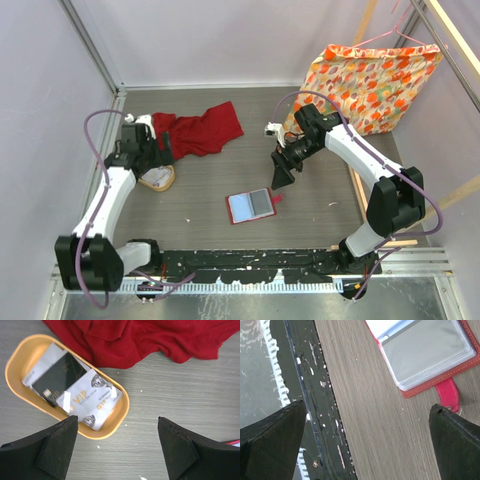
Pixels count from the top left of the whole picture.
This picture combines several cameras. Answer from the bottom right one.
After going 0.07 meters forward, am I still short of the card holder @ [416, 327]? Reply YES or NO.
YES
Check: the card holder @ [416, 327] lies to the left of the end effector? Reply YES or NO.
NO
